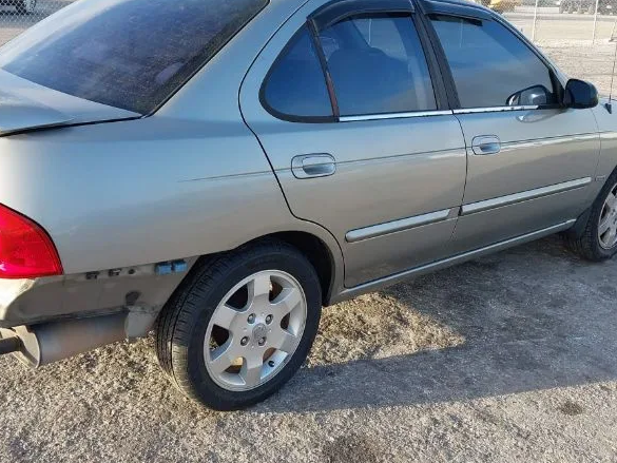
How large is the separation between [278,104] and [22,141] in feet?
3.14

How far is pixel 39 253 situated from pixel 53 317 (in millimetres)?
266

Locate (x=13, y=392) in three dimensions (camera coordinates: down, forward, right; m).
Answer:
(0.65, 2.84, -1.19)

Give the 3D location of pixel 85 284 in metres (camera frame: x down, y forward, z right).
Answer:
(0.17, 2.23, -0.70)

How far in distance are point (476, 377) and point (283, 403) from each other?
915 mm

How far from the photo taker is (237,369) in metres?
2.88

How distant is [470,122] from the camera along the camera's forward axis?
3.38m

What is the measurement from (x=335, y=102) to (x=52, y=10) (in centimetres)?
1523

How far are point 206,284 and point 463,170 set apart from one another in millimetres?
1430

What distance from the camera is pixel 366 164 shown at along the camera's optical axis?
9.47 feet

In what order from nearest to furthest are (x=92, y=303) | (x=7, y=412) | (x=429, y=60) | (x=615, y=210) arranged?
1. (x=92, y=303)
2. (x=7, y=412)
3. (x=429, y=60)
4. (x=615, y=210)

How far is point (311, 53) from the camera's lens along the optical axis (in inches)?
111

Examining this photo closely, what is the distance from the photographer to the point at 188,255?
241cm

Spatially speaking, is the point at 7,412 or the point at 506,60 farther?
the point at 506,60

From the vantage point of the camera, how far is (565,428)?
2.94 m

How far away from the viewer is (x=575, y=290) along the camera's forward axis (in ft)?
14.0

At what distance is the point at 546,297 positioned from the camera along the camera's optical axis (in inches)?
163

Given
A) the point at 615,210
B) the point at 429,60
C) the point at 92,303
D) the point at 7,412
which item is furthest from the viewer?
the point at 615,210

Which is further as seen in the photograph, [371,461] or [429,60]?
[429,60]

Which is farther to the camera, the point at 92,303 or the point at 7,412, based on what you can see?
the point at 7,412

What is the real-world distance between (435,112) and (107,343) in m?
1.77

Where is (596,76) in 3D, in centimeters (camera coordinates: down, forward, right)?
(-280, 1307, 520)

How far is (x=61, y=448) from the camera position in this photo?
2565 millimetres
